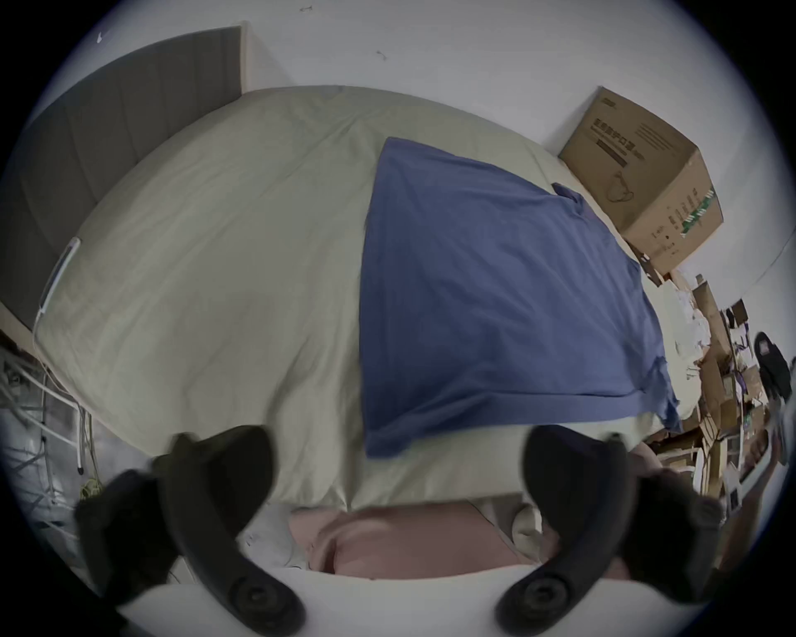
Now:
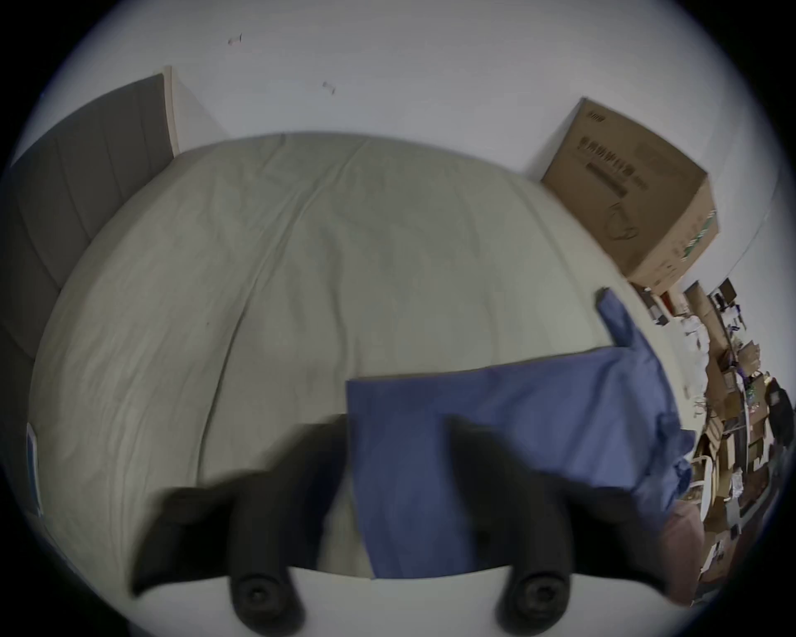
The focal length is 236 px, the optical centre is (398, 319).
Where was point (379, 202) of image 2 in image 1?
[414, 126]
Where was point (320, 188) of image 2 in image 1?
[374, 114]
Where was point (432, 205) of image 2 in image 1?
[451, 134]
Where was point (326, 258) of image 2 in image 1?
[377, 138]
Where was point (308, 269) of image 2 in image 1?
[366, 139]
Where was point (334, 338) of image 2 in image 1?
[379, 160]
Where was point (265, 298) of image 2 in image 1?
[339, 144]
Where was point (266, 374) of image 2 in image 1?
[336, 164]
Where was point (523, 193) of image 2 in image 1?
[533, 153]
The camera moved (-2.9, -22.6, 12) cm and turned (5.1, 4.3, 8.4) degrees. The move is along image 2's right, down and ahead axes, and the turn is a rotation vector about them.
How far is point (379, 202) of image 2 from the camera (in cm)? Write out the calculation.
Match in image 1: (414, 126)
Lens distortion: too large to triangulate
Depth ~ 35.7 cm
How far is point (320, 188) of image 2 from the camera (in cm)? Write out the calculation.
Match in image 1: (374, 114)
Lens distortion: too large to triangulate
Depth ~ 35.8 cm
